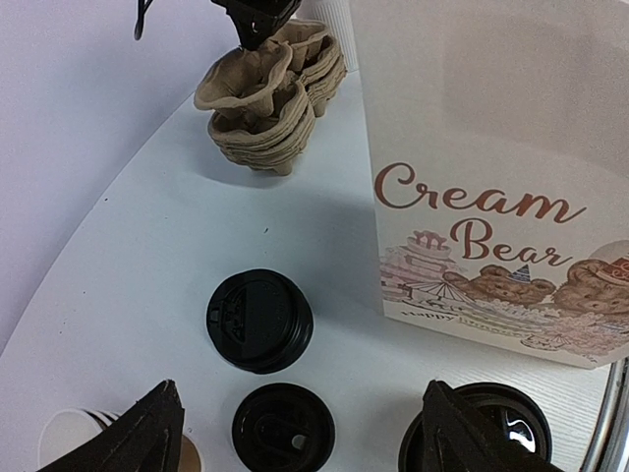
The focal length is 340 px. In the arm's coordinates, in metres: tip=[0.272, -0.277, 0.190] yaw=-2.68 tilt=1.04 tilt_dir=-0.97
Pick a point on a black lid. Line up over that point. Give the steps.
Black lid: pixel (282, 428)
Where the gripper would land: (358, 416)
Gap right in the picture ≈ -0.060 m
Gap up in the picture ≈ -0.009 m
Picture right, in the arm's axes = (cos(yaw), sin(yaw)) = (cos(-2.68), sin(-2.68)) = (-0.895, -0.445)
Picture up, in the arm's axes = (-sin(yaw), cos(yaw)) = (0.445, -0.895)
Move = gap right · picture right + gap up · picture up = -0.060 · (-0.895, -0.445) + (-0.009) · (0.445, -0.895) = (0.050, 0.035) m
Goal = tip + move = (0.272, -0.277) + (0.050, 0.035) = (0.322, -0.242) m
Length of the move = √(0.050² + 0.035²) = 0.061 m
Lined up to begin with (within 0.02 m)? 0.061 ≥ 0.02, so no
